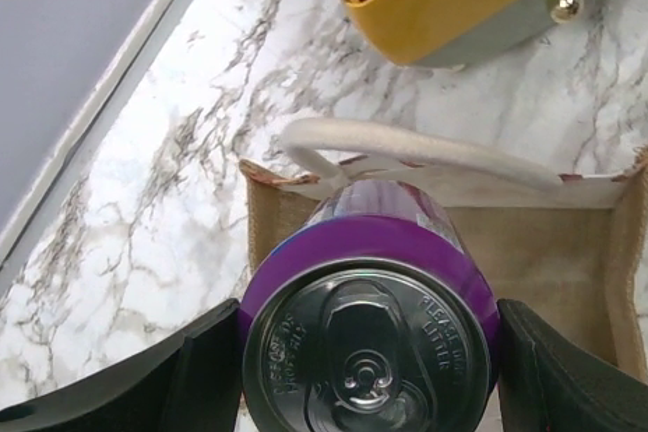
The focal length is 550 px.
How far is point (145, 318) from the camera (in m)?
0.496
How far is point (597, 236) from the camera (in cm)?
39.0
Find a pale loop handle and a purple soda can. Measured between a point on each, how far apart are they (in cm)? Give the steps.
Pale loop handle: pixel (307, 134), depth ≈ 18.9 cm
Purple soda can: pixel (370, 316), depth ≈ 11.7 cm
Gap across the image ≈ 5.9 cm
Depth gap = 18.9 - 11.7 = 7.2 cm
Straight-line distance = √(gap across the image² + depth gap²) = √(5.9² + 7.2²) = 9.3 cm
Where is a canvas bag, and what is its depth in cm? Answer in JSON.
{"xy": [566, 256], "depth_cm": 39.6}
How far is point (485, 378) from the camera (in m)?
0.121
